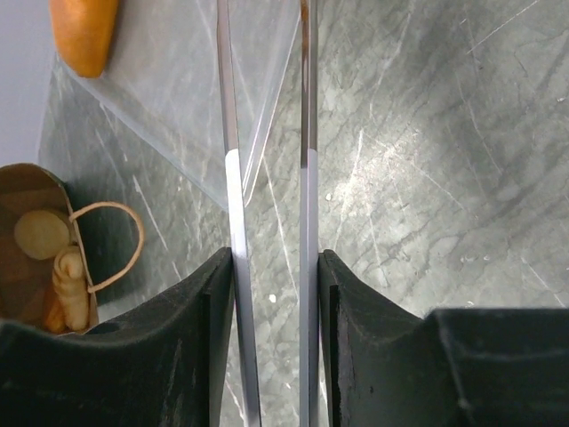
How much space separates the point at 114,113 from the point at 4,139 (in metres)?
0.34

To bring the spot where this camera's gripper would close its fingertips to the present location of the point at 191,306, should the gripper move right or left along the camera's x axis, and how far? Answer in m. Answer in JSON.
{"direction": "left", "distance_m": 0.019}

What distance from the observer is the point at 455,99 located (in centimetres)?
17.4

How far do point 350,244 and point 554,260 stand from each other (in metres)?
0.10

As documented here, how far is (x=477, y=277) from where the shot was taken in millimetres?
179

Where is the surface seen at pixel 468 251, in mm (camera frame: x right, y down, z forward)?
(87, 18, 180)

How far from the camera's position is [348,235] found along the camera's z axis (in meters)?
0.23

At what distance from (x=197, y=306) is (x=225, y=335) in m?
0.04

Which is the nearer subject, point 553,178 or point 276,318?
point 553,178

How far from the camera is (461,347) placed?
3.3 cm

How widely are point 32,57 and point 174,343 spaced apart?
24.94 inches

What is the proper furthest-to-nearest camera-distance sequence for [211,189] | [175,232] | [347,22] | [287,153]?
[175,232] > [211,189] > [287,153] > [347,22]

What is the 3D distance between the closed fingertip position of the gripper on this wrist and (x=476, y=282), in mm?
99

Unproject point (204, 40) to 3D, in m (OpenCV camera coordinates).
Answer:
(-0.062, -0.135, 0.301)

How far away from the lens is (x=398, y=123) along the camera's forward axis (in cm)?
19.6

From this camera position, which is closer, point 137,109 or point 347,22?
point 347,22

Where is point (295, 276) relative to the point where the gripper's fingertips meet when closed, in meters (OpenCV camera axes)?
(0.010, 0.026, 0.120)

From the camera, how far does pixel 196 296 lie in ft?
0.32

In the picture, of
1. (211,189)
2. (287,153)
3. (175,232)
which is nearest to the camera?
(287,153)

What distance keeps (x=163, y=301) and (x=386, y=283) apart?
150 mm

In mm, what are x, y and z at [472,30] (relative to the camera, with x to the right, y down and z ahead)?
(82, -80, 164)

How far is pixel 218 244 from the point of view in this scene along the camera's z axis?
1.089 ft

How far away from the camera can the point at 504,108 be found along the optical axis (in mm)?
160

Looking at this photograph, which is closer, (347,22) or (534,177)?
(534,177)

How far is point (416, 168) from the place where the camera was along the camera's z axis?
0.632ft

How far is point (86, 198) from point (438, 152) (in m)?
0.52

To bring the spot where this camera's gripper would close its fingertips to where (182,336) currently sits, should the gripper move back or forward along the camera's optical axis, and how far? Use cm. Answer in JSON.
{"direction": "back", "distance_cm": 7.1}
